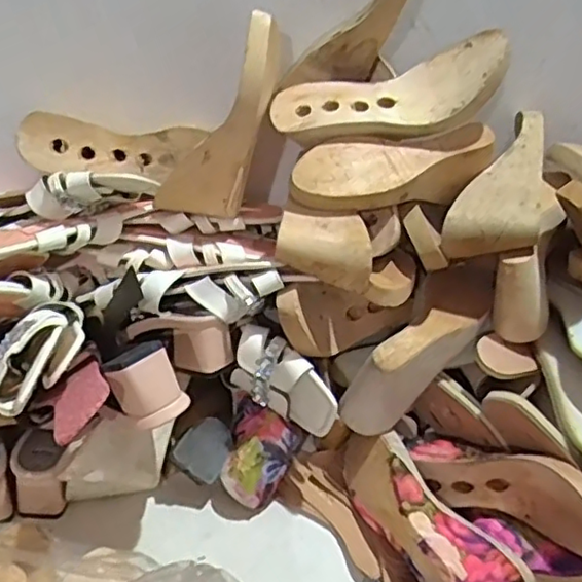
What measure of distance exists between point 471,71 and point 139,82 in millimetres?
379

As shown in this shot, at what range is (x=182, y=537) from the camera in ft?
2.18

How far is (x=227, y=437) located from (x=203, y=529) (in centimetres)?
9.3

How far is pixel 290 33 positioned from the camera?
71.3 centimetres

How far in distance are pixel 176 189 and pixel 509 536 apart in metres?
0.48

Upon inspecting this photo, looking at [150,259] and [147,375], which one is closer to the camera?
[147,375]

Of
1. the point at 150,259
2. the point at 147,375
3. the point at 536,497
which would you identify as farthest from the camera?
the point at 150,259

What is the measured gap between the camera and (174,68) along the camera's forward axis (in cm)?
75.8

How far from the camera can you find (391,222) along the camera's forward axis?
2.143 ft

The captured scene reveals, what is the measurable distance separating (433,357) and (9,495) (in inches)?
17.38

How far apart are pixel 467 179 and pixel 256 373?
0.971 ft

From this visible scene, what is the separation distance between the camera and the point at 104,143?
70.6 cm

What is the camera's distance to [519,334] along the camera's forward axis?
26.89 inches

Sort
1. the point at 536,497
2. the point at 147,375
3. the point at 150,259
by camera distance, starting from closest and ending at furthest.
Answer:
the point at 147,375 → the point at 536,497 → the point at 150,259

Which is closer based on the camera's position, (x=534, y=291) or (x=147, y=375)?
(x=147, y=375)

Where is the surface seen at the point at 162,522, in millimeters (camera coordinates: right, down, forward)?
(-130, 236, 679)

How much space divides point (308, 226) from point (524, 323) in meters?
0.25

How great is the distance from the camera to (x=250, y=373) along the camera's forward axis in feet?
2.18

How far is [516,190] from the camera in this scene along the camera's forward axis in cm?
67.4

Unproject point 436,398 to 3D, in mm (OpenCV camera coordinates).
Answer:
(161, 118, 727)

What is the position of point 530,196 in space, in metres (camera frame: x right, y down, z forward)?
(0.244, -0.096, 0.668)

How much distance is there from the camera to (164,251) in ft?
2.33

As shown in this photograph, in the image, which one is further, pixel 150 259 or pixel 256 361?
pixel 150 259
